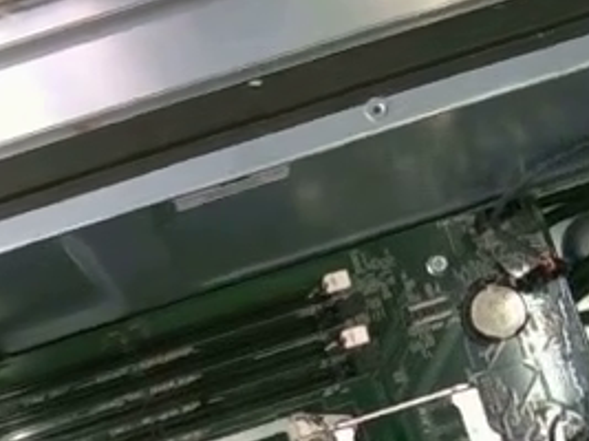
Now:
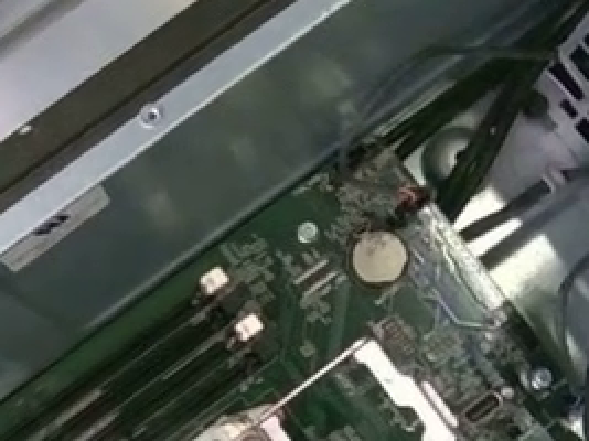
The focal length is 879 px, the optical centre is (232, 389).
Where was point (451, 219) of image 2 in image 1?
[576, 298]
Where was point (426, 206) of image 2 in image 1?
[560, 278]
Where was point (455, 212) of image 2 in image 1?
[581, 293]
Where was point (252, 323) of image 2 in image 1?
[360, 334]
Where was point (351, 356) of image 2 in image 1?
[448, 396]
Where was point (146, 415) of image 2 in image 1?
[227, 387]
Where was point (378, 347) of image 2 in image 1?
[477, 396]
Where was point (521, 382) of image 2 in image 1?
out of view
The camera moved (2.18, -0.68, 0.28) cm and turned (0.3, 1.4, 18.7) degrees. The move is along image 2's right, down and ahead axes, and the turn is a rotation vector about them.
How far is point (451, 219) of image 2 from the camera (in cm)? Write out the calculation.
Match in image 1: (576, 298)
Lens distortion: small
With the camera's turn undone = (576, 298) rotated by (-0.3, -1.4, -18.7) degrees = (506, 202)
Disparity in x = 506 - 451 = 55 px
Pixels from centre = 506 - 232 = 274 px
Depth = (focal length × move right - pixels from centre × move ahead) / disparity = (879 × 2.18 - 274 × 0.28) / 55 = (1916.22 - 76.72) / 55 = 1839.5 / 55 = 33.4 cm
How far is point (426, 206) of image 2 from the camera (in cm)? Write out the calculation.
Match in image 1: (560, 278)
Lens distortion: small
With the camera's turn undone = (560, 278) rotated by (-0.3, -1.4, -18.7) degrees = (484, 189)
Disparity in x = 484 - 426 = 58 px
Pixels from centre = 484 - 232 = 252 px
Depth = (focal length × move right - pixels from centre × move ahead) / disparity = (879 × 2.18 - 252 × 0.28) / 58 = (1916.22 - 70.56) / 58 = 1845.66 / 58 = 31.8 cm
